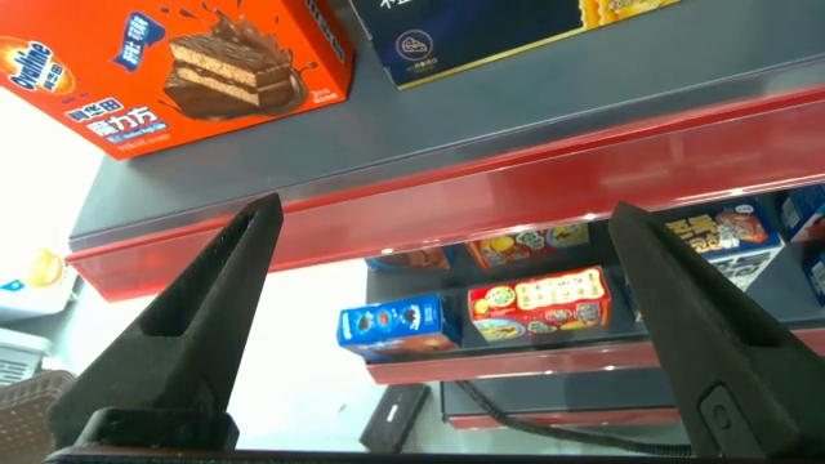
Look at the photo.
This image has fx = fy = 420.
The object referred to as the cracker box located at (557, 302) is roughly 0.149 meters long.
